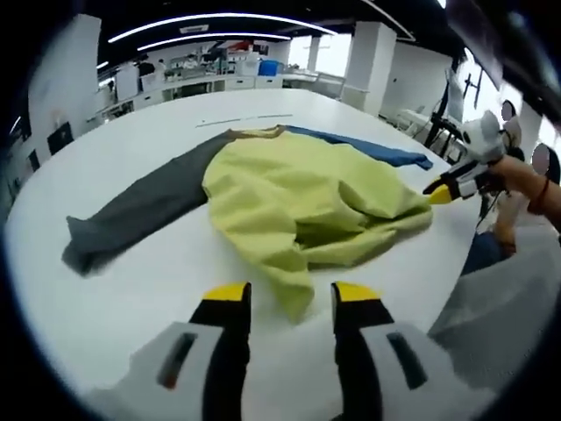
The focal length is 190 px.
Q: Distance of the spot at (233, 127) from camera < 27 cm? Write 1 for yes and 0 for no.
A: 0
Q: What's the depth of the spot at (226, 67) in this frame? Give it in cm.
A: Approximately 413.8 cm.
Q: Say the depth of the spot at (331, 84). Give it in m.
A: That's 2.255 m.
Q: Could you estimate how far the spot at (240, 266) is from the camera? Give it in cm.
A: That's 16.0 cm.
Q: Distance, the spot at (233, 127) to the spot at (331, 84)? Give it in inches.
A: Approximately 101.1 in.
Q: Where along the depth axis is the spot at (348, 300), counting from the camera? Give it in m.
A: Approximately 0.090 m.
